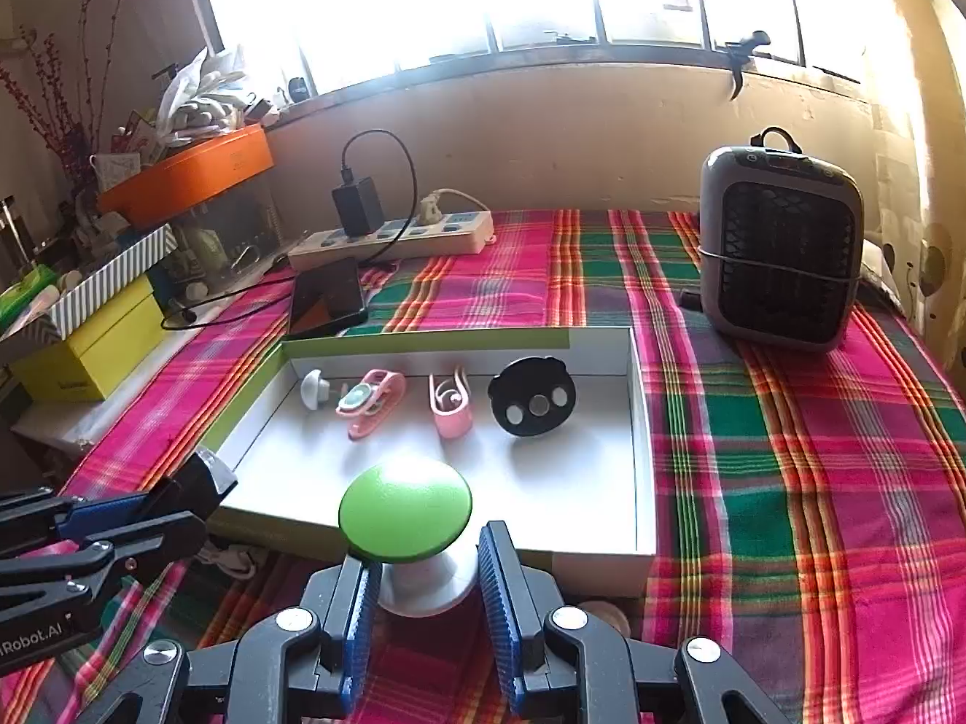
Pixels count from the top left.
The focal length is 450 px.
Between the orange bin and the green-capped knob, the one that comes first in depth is the green-capped knob.
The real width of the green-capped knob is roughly 1.3 inches.
